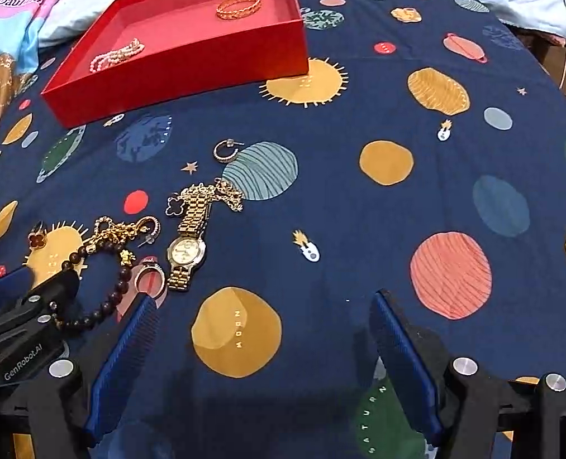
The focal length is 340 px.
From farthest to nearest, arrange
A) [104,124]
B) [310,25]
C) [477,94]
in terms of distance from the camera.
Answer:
[310,25], [104,124], [477,94]

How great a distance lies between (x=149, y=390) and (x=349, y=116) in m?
0.21

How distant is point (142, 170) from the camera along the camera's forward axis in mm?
236

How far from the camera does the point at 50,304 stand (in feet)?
0.52

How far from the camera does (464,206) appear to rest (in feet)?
0.61

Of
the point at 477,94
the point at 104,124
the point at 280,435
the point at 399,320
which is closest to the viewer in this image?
the point at 399,320

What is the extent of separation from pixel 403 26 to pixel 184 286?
0.32 metres

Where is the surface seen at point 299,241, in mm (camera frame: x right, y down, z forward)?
(9, 7, 190)

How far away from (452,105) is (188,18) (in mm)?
339

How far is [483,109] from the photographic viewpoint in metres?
0.22

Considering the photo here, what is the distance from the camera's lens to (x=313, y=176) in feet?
0.69

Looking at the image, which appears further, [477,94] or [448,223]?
[477,94]

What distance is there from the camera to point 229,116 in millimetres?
251

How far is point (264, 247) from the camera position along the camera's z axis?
191mm

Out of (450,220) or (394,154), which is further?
(394,154)

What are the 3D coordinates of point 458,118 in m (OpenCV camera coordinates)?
(0.129, -0.079, 0.221)

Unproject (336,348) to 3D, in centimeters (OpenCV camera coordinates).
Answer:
(2.6, 5.7, 15.7)

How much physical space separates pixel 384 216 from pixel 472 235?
0.05 metres

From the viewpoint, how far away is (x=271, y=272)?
0.600 ft

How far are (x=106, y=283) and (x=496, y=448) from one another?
9.25 inches

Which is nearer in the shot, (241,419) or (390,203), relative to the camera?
(241,419)

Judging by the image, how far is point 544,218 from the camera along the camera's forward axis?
0.560 feet

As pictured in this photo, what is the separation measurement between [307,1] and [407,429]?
1.399ft
